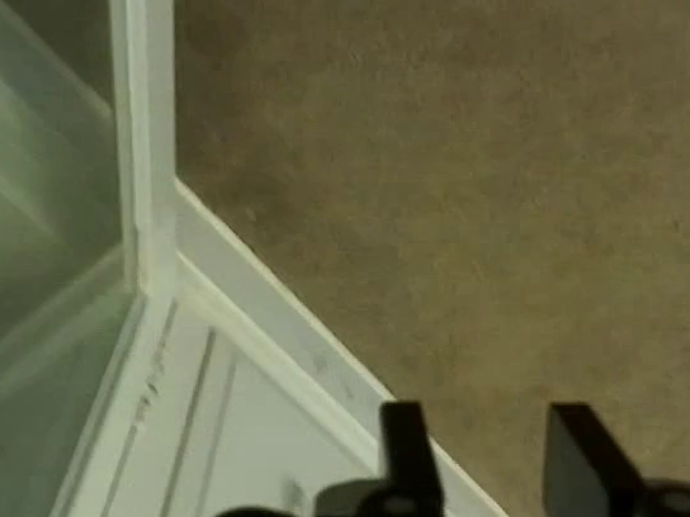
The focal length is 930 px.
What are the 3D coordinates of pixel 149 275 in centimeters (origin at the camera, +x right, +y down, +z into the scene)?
(-14.8, 1.3, 69.9)

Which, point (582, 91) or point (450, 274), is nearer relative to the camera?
point (582, 91)

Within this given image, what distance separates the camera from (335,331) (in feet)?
2.777

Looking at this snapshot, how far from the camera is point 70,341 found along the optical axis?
611 mm

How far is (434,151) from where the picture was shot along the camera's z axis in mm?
739

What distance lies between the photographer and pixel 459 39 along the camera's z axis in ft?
2.260

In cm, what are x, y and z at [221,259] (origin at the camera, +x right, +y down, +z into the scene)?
(-10.4, 0.1, 77.7)

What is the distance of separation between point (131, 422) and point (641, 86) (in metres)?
0.436

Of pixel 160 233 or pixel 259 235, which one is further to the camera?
pixel 259 235

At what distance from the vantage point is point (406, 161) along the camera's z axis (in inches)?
29.36

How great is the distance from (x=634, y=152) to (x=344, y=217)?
232mm

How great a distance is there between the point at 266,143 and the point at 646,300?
349mm

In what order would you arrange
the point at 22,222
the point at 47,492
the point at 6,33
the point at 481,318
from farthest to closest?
the point at 481,318, the point at 6,33, the point at 22,222, the point at 47,492

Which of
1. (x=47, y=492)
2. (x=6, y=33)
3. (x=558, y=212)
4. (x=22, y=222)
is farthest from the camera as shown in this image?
(x=558, y=212)

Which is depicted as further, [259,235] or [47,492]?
[259,235]

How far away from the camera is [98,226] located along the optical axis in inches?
26.98

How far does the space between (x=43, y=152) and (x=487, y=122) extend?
329 millimetres

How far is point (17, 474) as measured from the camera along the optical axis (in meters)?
0.503

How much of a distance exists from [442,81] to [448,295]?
19.8 cm

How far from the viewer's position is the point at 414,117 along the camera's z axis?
0.725m

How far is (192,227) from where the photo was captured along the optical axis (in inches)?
30.02

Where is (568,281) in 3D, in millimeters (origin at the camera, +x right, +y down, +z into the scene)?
(190, 21, 798)

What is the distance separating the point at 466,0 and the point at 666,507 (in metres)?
0.590
